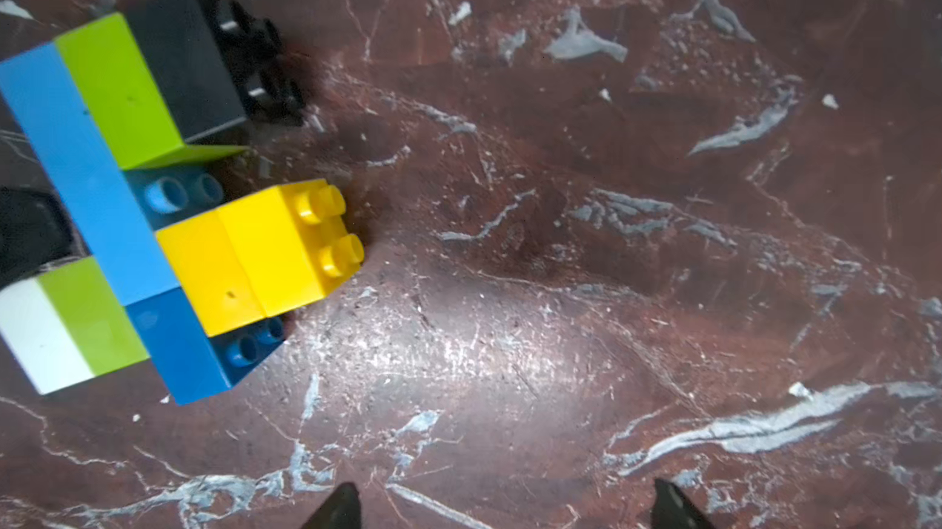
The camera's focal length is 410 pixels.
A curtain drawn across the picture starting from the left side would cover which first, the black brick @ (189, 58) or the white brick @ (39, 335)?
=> the white brick
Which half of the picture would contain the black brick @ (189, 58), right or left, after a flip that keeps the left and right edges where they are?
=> left
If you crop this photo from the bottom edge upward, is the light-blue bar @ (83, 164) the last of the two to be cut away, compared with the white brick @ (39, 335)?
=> yes
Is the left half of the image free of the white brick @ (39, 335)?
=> no
